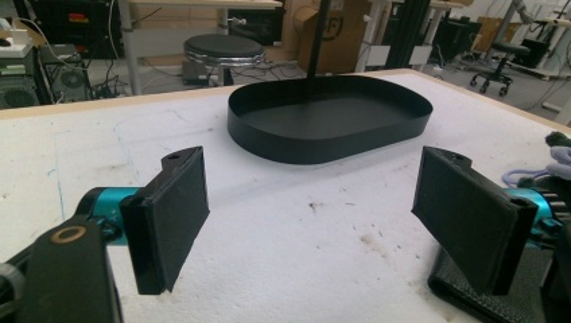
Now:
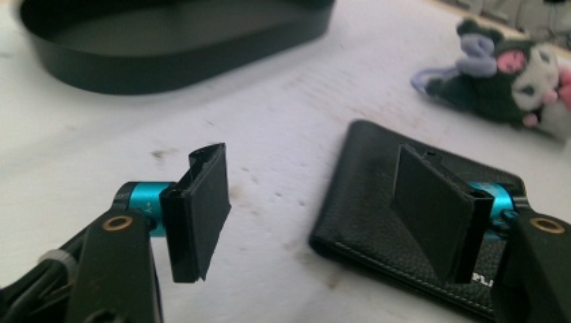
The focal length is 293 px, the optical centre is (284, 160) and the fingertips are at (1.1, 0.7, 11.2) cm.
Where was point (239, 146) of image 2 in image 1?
[366, 208]
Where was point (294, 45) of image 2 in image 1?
[398, 141]
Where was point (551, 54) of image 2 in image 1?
out of view
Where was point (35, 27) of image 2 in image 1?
[235, 109]
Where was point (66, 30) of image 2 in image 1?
[248, 114]
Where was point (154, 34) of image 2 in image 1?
[298, 122]
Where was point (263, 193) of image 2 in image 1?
[387, 243]
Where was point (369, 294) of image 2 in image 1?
out of view
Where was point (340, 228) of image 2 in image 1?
[454, 274]
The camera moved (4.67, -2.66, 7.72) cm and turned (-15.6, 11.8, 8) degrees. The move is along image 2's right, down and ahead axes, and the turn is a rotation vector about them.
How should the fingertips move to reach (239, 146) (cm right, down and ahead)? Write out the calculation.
Match in image 1: (366, 208)
Lens distortion: small
Without the rotation = (366, 208) rotated by (15.6, -11.8, -8) degrees = (303, 120)
Disparity in x = 303 - 239 = 64 px
Pixels from centre = 303 - 284 = 19 px
Depth = (focal length · move right - pixels from centre · move ahead) / disparity = (293 · 4.67 - 19 · 7.72) / 64 = (1368.31 - 146.68) / 64 = 1221.63 / 64 = 19.1 cm
Right of the camera = (x - centre x) · depth / focal length = (239 - 284) · 19.1 / 293 = -2.9 cm
Down from the camera = (y - centre y) · depth / focal length = (146 - 160) · 19.1 / 293 = -0.9 cm
From the fingertips = (right, down, depth) - fingertips = (-2.9, -0.9, 19.1) - (1.1, 0.7, 11.2) = (-4.0, -1.6, 7.9) cm
Would the fingertips close on that exact spot? no
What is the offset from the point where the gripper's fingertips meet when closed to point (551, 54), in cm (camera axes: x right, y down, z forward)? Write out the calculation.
Match in image 1: out of view, so can't triangulate
Estimated depth ≈ 23.0 cm
Right of the camera ≈ 21.2 cm
Down from the camera ≈ -8.4 cm
From the fingertips = (right, down, depth) - fingertips = (21.2, -8.4, 23.0) - (1.1, 0.7, 11.2) = (20.1, -9.1, 11.8) cm
Would the fingertips close on that exact spot? no
